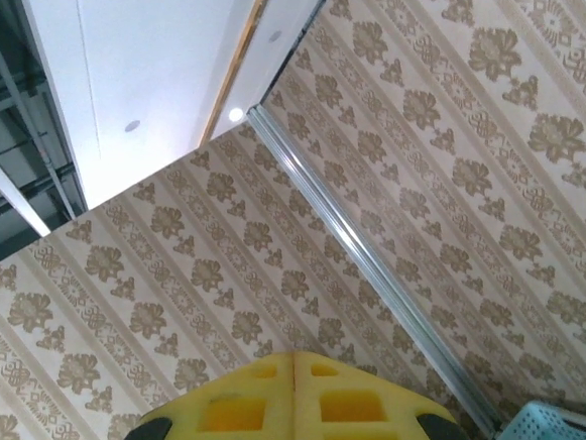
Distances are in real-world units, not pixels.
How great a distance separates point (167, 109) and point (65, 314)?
4.067ft

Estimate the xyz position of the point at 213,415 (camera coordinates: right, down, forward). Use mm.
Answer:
(-14, 35, 70)

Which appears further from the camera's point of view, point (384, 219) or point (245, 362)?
point (384, 219)

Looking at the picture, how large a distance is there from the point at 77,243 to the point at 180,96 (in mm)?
1115

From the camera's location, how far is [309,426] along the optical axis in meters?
0.061

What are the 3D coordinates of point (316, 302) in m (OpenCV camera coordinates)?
(0.052, 0.185, 0.886)

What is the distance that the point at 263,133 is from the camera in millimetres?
924

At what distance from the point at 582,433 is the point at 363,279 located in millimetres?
492

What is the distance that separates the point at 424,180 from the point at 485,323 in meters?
0.337

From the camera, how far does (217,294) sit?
80.6cm

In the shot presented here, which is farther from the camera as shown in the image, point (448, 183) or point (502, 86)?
point (448, 183)

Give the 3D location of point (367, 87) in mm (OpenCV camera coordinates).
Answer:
(129, -230, 683)

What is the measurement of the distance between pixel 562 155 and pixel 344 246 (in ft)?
1.676

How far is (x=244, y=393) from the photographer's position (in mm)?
71

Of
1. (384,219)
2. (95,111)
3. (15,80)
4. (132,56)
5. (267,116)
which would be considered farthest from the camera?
(15,80)

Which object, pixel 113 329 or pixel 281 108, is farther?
pixel 281 108

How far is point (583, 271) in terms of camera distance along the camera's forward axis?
1.923 ft

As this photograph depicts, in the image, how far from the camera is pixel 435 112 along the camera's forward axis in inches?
24.22

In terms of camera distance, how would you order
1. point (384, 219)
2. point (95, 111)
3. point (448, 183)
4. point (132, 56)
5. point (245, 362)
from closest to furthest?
point (448, 183) < point (245, 362) < point (384, 219) < point (132, 56) < point (95, 111)

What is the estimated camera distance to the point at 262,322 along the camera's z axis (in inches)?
32.63

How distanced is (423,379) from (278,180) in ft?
1.920

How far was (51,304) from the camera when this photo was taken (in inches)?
26.99

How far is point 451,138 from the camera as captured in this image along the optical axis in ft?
2.038
